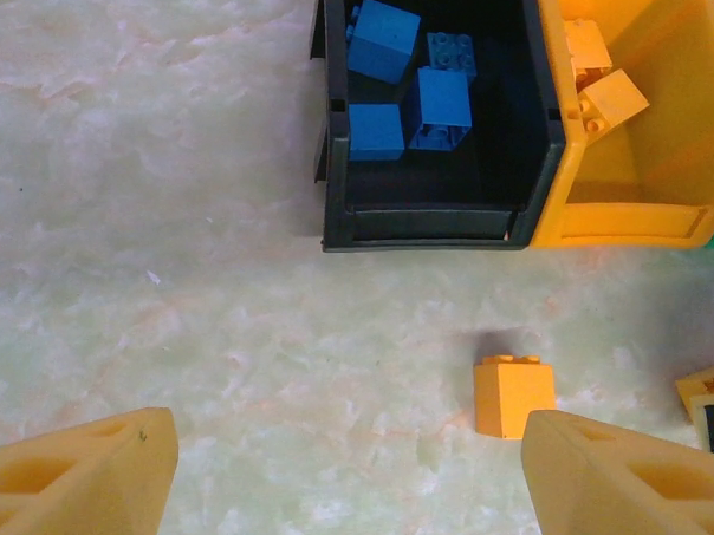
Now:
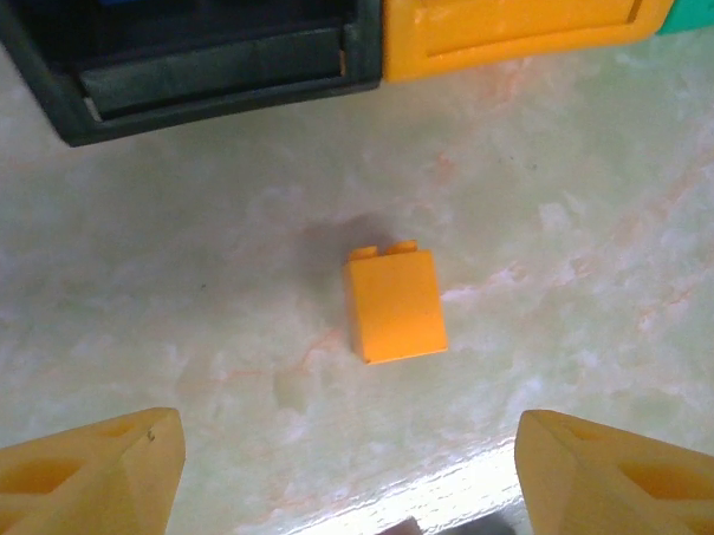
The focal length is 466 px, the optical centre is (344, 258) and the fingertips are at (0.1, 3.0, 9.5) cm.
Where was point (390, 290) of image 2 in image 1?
[522, 388]
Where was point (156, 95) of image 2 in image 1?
[392, 231]
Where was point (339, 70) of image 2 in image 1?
[504, 236]
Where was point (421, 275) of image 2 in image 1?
[543, 382]
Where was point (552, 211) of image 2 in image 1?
[622, 353]
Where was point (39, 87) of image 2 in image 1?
[333, 217]
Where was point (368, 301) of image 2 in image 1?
[507, 394]
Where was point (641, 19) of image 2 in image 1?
[695, 236]
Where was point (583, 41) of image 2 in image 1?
[655, 243]
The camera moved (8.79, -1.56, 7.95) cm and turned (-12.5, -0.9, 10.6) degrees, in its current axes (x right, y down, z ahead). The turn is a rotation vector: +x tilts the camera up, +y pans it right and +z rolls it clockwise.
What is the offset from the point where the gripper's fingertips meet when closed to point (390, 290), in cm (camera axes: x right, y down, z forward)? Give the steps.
Match in image 1: (522, 388)
Lens distortion: small
Corrected for the turn = (522, 388) rotated by (12.5, 0.9, -10.6) degrees = (536, 250)
Parallax in x = 536 − 390 = 146 px
Pixels from centre = 536 − 344 = 192 px
Depth = (focal length × move right − pixels from centre × move ahead) / parallax = (466 × 8.79 − 192 × 7.95) / 146 = (4096.14 − 1526.4) / 146 = 2569.74 / 146 = 17.6 cm
Right of the camera = (x − centre x) × depth / focal length = (390 − 344) × 17.6 / 466 = 1.7 cm
Down from the camera = (y − centre y) × depth / focal length = (290 − 258) × 17.6 / 466 = 1.2 cm
From the fingertips = (right, down, depth) − fingertips = (1.7, 1.2, 17.6) − (0.1, 3.0, 9.5) = (1.6, -1.8, 8.1) cm
Between the fingers? no
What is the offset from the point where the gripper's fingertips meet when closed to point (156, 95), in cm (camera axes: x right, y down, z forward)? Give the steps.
Match in image 1: (392, 231)
Lens distortion: small
Corrected for the turn = (392, 231) rotated by (12.5, 0.9, -10.6) degrees = (386, 117)
Parallax in x = 386 − 156 = 230 px
Pixels from centre = 386 − 344 = 42 px
Depth = (focal length × move right − pixels from centre × move ahead) / parallax = (466 × 8.79 − 42 × 7.95) / 230 = (4096.14 − 333.9) / 230 = 3762.24 / 230 = 16.4 cm
Right of the camera = (x − centre x) × depth / focal length = (156 − 344) × 16.4 / 466 = -6.6 cm
Down from the camera = (y − centre y) × depth / focal length = (95 − 258) × 16.4 / 466 = -5.7 cm
From the fingertips = (right, down, depth) − fingertips = (-6.6, -5.7, 16.4) − (0.1, 3.0, 9.5) = (-6.7, -8.7, 6.9) cm
Between the fingers? no
